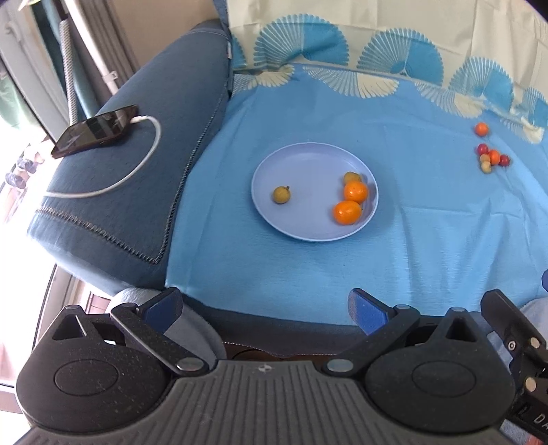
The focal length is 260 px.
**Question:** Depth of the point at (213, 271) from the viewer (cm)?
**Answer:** 33.9

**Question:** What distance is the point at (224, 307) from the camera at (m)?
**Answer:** 0.320

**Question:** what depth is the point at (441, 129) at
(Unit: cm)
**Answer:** 45.7

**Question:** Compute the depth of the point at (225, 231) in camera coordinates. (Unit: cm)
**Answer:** 37.2

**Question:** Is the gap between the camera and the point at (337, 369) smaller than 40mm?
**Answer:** no

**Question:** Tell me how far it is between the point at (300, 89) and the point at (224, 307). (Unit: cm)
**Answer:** 52.3

